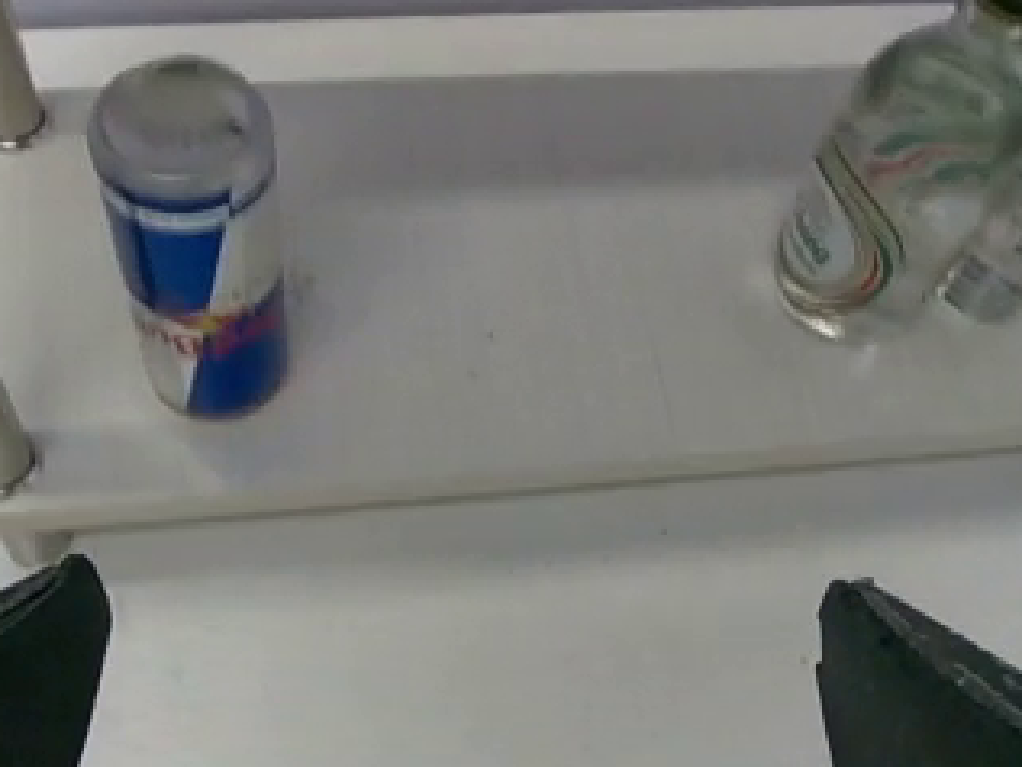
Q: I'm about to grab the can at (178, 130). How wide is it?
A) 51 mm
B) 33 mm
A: A
